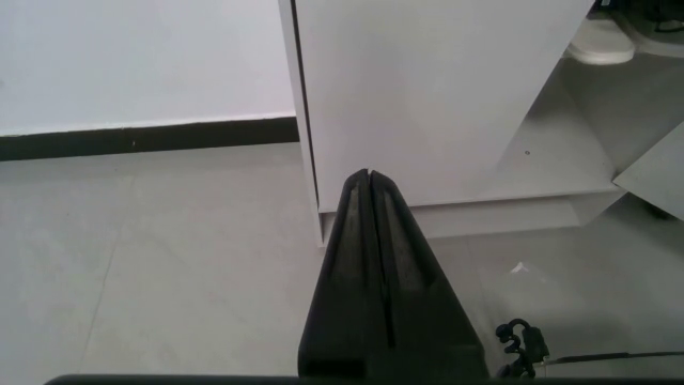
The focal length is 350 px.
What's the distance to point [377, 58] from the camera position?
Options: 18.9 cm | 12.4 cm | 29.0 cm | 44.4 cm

29.0 cm

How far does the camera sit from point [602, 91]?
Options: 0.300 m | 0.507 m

0.507 m

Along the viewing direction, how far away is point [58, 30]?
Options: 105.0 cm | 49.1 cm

49.1 cm

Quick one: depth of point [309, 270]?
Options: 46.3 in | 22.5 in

22.5 in

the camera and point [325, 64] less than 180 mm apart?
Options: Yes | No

No

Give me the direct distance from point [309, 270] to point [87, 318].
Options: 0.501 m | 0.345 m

0.345 m

